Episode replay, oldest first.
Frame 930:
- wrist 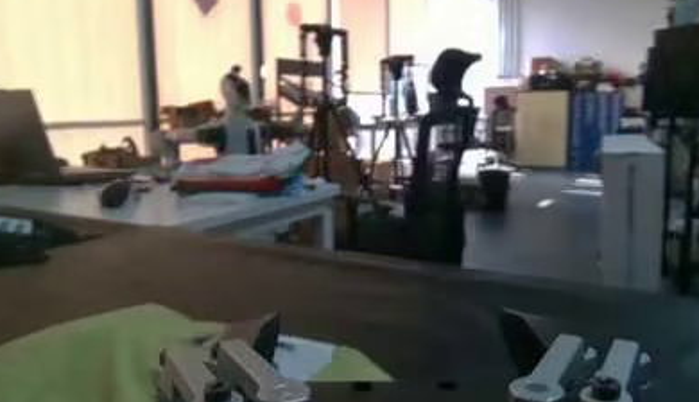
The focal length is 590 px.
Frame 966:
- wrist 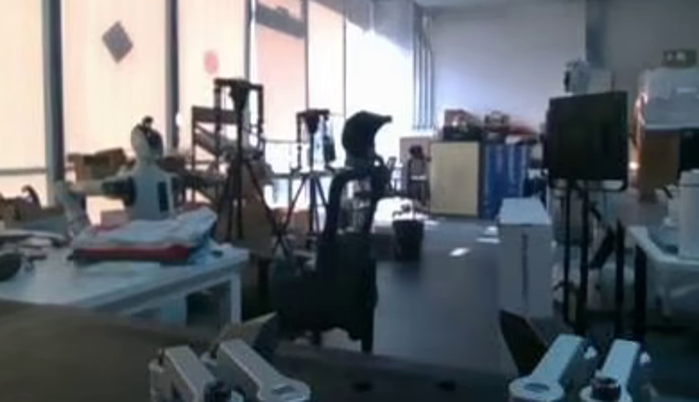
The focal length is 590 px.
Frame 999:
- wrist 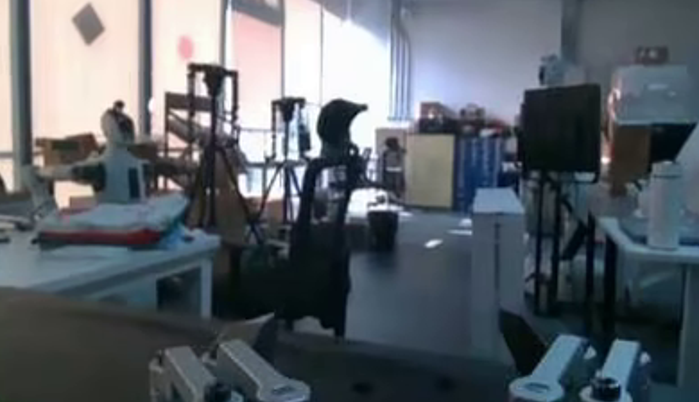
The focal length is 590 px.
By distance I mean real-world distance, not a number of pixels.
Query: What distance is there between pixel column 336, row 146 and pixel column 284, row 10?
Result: about 5.69m
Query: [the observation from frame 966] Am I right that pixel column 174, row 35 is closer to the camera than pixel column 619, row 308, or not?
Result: no
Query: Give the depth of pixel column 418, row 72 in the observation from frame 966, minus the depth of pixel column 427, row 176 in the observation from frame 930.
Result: 5.98m
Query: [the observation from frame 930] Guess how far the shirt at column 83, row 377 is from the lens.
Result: about 0.39m
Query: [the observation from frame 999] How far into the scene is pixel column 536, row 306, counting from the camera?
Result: about 3.62m
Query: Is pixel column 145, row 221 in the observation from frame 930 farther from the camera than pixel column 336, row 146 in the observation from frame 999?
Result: no
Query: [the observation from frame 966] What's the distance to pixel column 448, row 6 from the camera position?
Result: about 7.97m
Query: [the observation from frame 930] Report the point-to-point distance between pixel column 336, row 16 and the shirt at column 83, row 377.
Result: about 6.46m
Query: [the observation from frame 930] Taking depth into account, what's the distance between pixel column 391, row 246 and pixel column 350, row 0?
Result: about 5.11m
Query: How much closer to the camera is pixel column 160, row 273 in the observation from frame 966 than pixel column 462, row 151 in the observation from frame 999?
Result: 6.77m
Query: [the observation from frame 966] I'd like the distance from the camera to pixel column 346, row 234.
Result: about 2.24m
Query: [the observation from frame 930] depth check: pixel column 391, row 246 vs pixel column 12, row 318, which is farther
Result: pixel column 391, row 246
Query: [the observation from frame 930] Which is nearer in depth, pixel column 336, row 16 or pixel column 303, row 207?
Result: pixel column 303, row 207
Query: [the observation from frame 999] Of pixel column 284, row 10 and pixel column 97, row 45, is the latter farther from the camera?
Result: no
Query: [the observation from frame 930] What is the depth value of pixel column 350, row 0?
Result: about 6.68m
